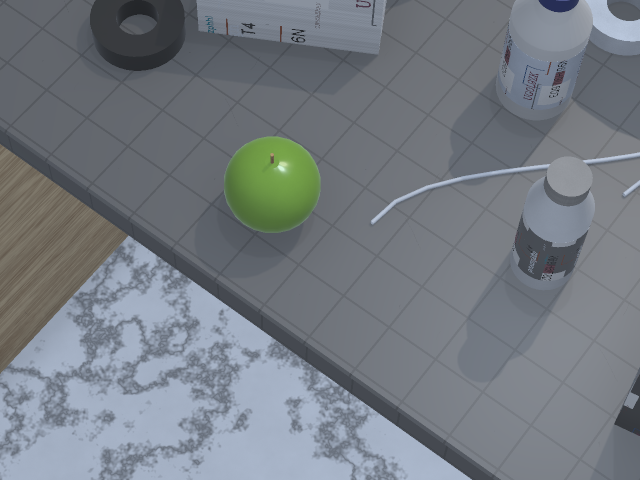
(1) From where this photo was taken, how far away is the bottle at pixel column 553, row 225 in meters? Answer in a sentence.
Solution: Its depth is about 1.07 meters.
(2) From where this photo was taken, how far away is point column 455, row 59 in meters? Answer in a sentence.
Solution: Its depth is about 1.24 meters.
(3) From where this photo was taken, how far away is point column 461, row 5 in meters? Answer in a sentence.
Solution: Its depth is about 1.26 meters.
(4) From where this photo was taken, how far away is point column 84, row 342 in meters? Answer in a sentence.
Solution: Its depth is about 1.97 meters.
(5) From where this photo was taken, how far away is point column 150, row 261 in meters? Answer in a sentence.
Solution: Its depth is about 2.02 meters.
(6) From where this photo was taken, how far away is point column 363, row 38 in meters? Answer in a sentence.
Solution: Its depth is about 1.22 meters.
